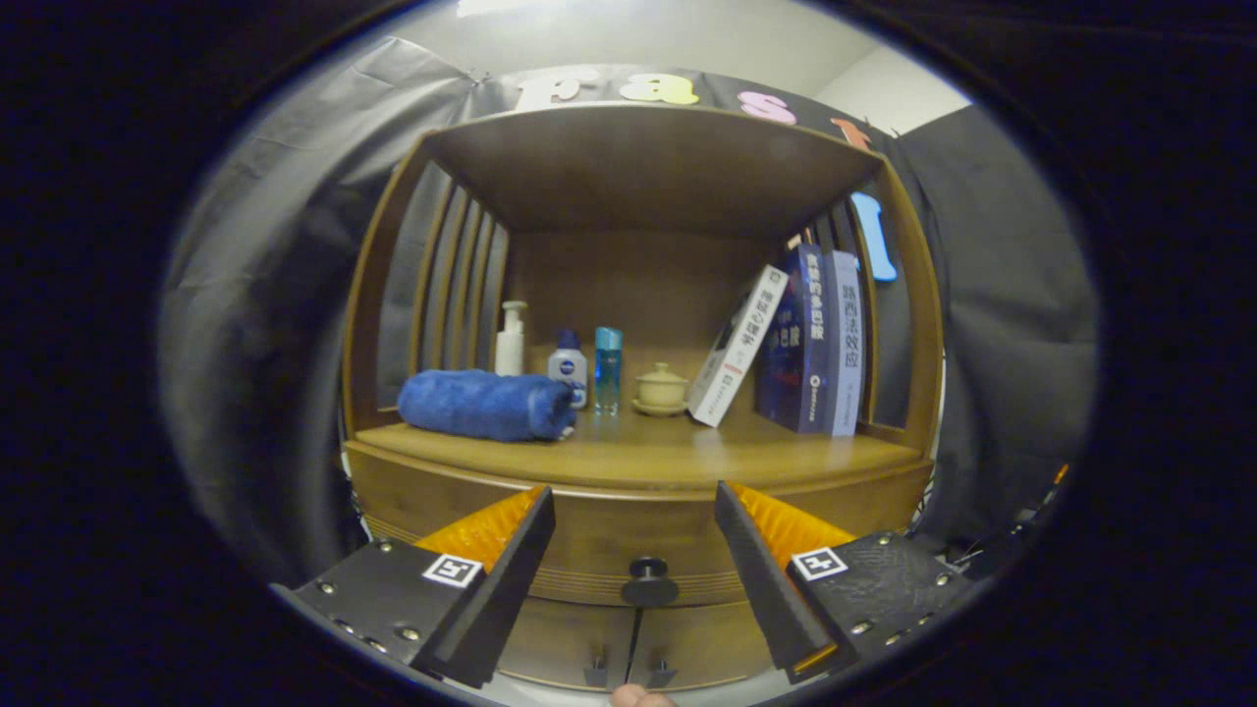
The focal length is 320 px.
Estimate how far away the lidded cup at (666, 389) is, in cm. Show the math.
True size ≈ 7.2 cm
Endpoints: (635, 388), (686, 390)
Apparent size = sqrt((686 - 635)^2 + (390 - 388)^2) = 51 px
Depth = focal length * true size / apparent size = 320 * 7.2 / 51 = 45.2 cm
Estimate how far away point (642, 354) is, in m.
0.55
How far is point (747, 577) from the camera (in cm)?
8.6
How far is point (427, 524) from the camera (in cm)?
18.6
